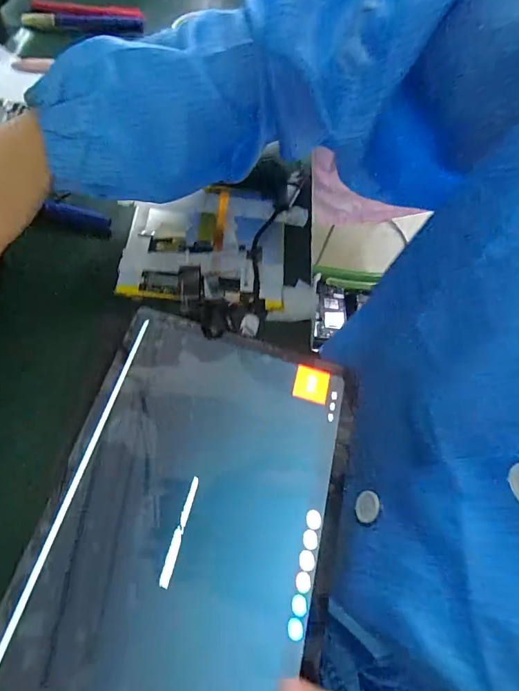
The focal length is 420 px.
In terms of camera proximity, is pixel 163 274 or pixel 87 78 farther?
pixel 163 274

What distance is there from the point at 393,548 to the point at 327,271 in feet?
2.529

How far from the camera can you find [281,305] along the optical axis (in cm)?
32.3

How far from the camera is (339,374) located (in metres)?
0.276

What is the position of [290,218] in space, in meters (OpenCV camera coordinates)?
(0.024, -0.113, 0.369)

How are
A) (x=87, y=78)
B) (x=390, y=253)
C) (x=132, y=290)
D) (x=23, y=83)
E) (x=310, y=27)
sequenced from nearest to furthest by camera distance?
(x=87, y=78) → (x=310, y=27) → (x=132, y=290) → (x=23, y=83) → (x=390, y=253)

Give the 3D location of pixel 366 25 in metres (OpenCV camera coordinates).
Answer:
(0.063, -0.196, 0.256)

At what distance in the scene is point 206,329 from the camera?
0.276 m

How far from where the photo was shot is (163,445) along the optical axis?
24.3 centimetres

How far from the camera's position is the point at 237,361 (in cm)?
27.1

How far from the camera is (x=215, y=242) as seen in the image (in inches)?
13.55

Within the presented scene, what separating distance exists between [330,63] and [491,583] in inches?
11.23

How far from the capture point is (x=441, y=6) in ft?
0.747

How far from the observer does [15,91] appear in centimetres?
41.1

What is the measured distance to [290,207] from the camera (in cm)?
37.4

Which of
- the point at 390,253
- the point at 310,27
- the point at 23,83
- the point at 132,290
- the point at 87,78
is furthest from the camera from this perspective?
the point at 390,253

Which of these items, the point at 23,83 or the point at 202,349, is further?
the point at 23,83

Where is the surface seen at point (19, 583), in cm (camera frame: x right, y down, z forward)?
(-11.9, 11.6, 19.8)

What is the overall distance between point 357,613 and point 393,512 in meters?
0.062

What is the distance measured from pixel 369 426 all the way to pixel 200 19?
28.9cm

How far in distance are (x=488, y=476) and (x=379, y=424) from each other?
90mm

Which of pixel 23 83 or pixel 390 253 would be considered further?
pixel 390 253

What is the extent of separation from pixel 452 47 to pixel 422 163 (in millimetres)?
93
